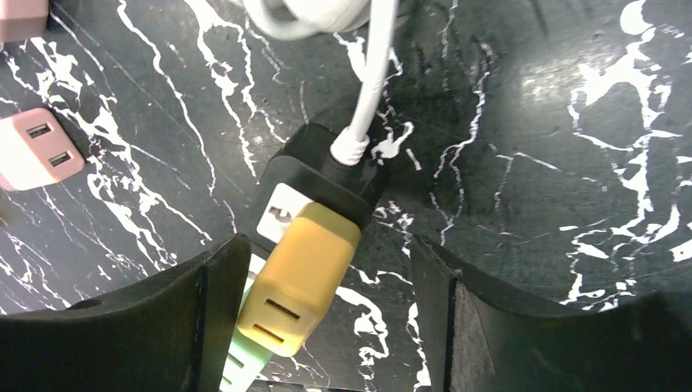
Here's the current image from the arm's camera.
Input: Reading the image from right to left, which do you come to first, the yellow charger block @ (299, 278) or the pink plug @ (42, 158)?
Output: the yellow charger block
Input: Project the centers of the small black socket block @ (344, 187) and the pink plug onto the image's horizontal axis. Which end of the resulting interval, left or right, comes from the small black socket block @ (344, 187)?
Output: right
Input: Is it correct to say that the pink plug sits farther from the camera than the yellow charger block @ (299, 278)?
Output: yes
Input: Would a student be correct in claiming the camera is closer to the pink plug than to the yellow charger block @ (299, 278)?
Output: no
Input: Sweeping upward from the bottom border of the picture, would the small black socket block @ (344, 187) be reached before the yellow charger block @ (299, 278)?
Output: no
